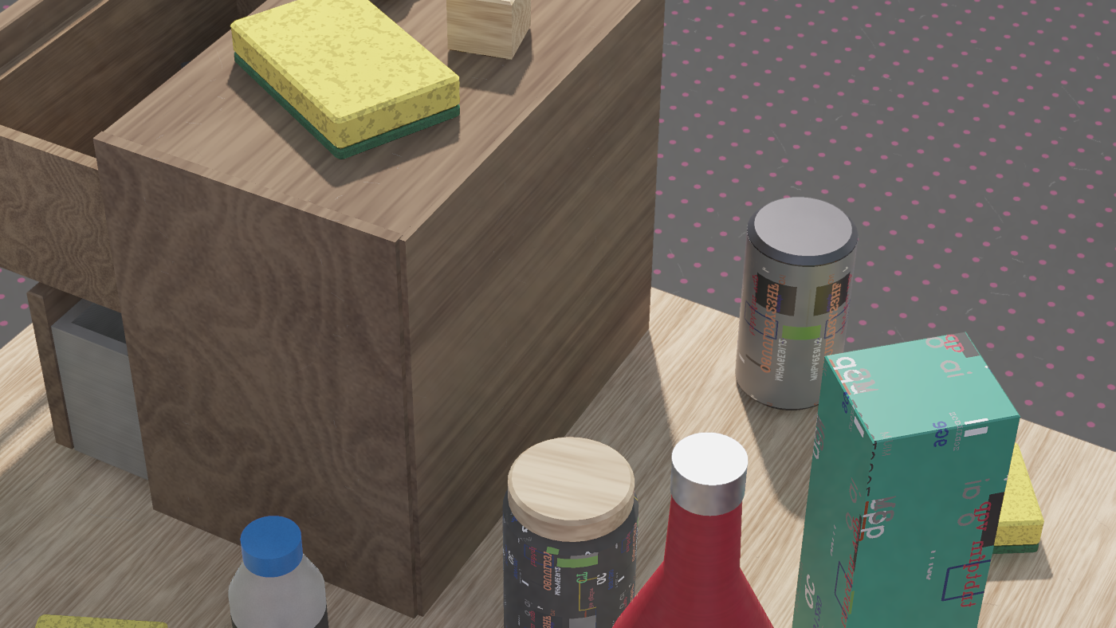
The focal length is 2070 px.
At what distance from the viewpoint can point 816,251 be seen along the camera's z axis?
47.83 inches

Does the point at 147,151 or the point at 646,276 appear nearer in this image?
the point at 147,151

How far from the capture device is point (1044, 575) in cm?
118.3

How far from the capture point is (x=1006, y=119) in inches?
114.23

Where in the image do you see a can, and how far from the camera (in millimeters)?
(793, 300), 1228 millimeters

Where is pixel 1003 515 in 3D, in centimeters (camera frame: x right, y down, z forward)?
(25.4, 11.5, 118.4)

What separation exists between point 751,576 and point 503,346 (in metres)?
0.20

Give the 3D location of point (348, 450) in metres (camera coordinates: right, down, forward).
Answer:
(-0.111, 0.072, 1.095)

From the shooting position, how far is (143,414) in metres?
1.17

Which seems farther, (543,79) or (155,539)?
(155,539)

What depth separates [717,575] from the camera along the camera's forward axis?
0.84 m

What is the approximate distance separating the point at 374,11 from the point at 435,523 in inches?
10.95

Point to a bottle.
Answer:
(276, 579)

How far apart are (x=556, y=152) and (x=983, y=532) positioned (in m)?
0.30

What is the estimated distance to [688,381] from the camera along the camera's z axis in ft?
4.30

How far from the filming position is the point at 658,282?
261.2cm

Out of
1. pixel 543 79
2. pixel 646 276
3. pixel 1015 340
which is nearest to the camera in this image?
pixel 543 79

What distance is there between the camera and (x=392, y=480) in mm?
1091

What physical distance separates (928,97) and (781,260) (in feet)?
5.88
